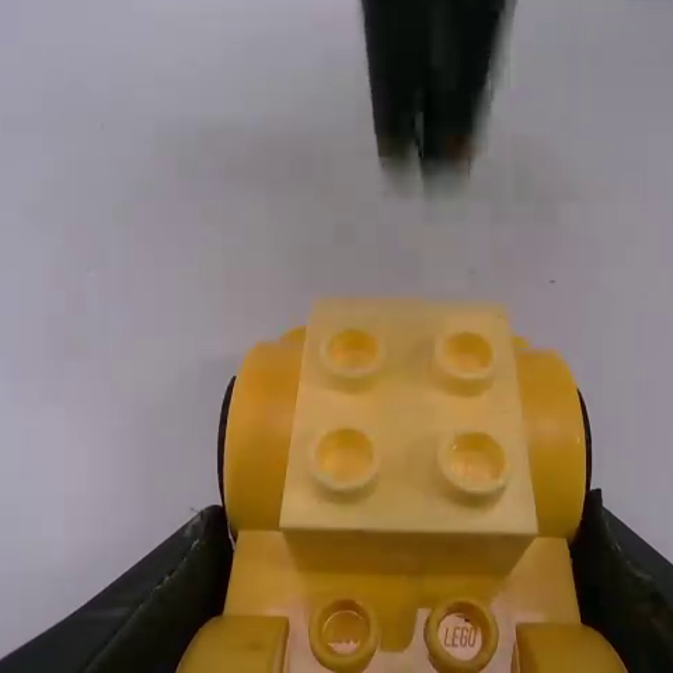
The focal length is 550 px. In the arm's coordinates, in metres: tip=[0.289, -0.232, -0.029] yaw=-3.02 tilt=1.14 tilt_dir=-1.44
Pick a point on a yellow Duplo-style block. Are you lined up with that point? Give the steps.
Yellow Duplo-style block: pixel (408, 477)
Spot straight below the gripper: (393, 540)
Error right in the image ≈ 0.004 m
Error up in the image ≈ -0.003 m
Image right, in the arm's axes = (cos(yaw), sin(yaw)) = (cos(-3.02), sin(-3.02)) = (-0.993, -0.121)
Image up, in the arm's axes = (-sin(yaw), cos(yaw)) = (0.121, -0.993)
Move = error right × image right + error up × image up = 0.004 × (-0.993, -0.121) + (-0.003) × (0.121, -0.993) = (-0.004, 0.002) m
New position = tip + move = (0.289, -0.232) + (-0.004, 0.002) = (0.285, -0.230) m
Length of the move = √((-0.004)² + 0.002²) = 0.004 m
Lined up (within 0.02 m)? 0.004 < 0.02, so yes
